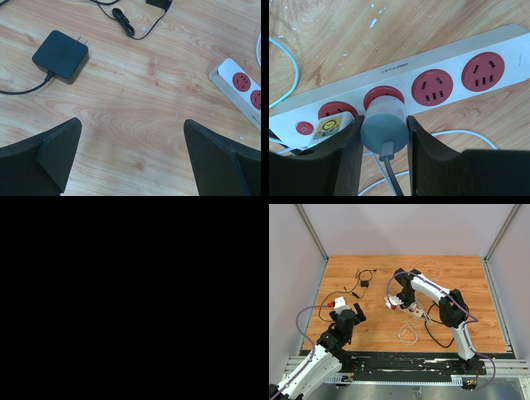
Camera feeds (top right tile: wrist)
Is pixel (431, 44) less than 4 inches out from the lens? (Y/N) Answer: N.
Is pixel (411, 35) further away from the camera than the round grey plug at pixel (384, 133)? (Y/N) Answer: Y.
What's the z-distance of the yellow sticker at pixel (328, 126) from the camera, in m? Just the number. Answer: 0.141
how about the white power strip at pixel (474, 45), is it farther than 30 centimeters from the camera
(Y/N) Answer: N.
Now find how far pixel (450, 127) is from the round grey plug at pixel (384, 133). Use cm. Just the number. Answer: 12.9
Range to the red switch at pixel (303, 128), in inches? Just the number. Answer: 6.4
